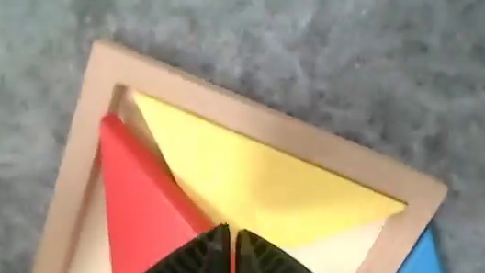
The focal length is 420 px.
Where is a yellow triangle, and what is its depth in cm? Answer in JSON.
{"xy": [249, 186], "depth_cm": 13.8}
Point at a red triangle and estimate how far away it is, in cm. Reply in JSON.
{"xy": [152, 218], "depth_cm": 14.0}
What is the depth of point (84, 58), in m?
0.137
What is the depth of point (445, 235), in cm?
15.2
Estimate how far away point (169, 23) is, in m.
0.132
